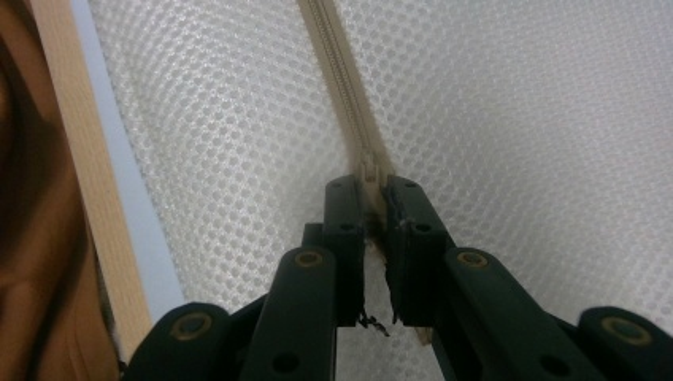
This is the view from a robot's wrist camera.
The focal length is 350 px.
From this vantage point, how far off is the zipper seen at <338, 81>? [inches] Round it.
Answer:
approximately 4 inches
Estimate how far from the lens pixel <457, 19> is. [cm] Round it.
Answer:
approximately 14 centimetres
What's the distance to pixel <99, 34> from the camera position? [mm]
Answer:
approximately 131 millimetres
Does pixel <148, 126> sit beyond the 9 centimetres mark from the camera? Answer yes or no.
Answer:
yes
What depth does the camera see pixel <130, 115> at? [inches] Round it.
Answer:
approximately 5 inches
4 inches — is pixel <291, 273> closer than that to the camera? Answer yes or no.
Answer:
yes
